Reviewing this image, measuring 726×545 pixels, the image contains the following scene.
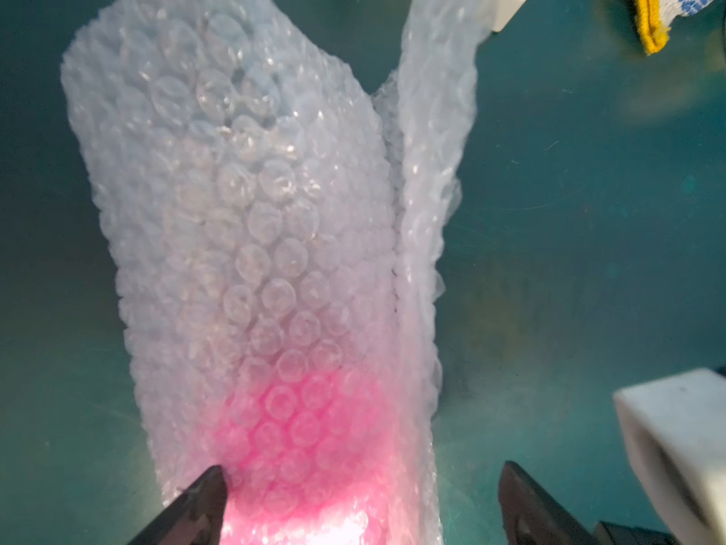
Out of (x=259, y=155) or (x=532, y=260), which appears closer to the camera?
(x=259, y=155)

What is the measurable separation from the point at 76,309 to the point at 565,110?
0.312 metres

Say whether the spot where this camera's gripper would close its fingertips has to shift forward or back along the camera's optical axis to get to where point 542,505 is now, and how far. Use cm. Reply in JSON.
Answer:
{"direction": "back", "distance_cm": 2.3}

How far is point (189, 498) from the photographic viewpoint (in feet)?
0.241

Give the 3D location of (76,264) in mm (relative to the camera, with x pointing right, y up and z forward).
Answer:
(-129, 3, 139)

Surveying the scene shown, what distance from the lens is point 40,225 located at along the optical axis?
0.134 meters

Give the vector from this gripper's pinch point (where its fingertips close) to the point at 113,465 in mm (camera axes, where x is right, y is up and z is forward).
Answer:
(-122, -36, 53)

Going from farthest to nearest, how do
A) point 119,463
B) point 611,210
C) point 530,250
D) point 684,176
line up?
point 684,176
point 611,210
point 530,250
point 119,463

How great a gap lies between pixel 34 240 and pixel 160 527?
136 millimetres

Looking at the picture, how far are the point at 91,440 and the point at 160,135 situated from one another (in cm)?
14.7

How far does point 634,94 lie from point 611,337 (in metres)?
0.181

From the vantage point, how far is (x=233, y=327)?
9.4 cm

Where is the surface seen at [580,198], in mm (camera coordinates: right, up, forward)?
(164, 52, 228)

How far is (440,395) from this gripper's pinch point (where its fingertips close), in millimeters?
120

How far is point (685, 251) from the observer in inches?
10.60

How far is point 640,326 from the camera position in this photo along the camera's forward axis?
0.843ft

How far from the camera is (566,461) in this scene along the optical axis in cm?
24.1

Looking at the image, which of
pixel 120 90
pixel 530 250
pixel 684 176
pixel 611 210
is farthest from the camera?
pixel 684 176

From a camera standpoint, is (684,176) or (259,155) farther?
(684,176)

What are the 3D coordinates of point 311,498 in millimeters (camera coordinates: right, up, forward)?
(-17, -72, 103)

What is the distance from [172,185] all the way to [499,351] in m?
0.211

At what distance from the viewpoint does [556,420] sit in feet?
0.768

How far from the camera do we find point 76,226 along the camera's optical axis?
0.452 ft

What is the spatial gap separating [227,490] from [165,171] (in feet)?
0.283

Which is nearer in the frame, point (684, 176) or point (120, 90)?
point (120, 90)

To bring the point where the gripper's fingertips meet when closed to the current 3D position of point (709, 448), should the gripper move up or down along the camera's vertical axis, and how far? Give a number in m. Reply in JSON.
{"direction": "up", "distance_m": 0.018}

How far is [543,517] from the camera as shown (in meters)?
0.068
